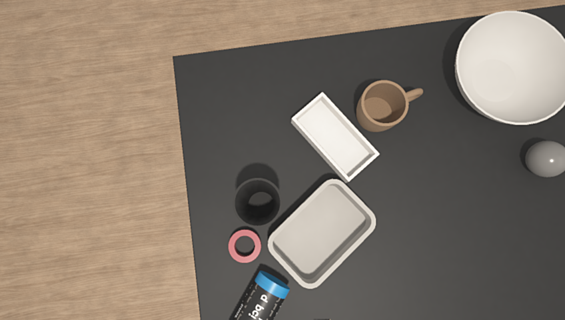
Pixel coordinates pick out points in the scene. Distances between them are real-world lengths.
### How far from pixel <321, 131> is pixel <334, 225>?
152 mm

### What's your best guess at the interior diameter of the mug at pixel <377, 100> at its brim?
63 mm

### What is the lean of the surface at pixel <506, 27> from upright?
30 degrees

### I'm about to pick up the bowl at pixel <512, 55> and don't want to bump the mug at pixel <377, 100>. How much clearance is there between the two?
53 mm

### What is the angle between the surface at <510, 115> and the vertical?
40 degrees

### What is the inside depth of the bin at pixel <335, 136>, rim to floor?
25 mm

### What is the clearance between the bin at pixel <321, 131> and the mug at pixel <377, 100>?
14 mm

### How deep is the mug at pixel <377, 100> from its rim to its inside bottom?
58 mm

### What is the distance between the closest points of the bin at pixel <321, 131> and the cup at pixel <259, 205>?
99 mm

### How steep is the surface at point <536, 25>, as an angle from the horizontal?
73 degrees

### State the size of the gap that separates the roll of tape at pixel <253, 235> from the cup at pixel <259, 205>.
18 mm

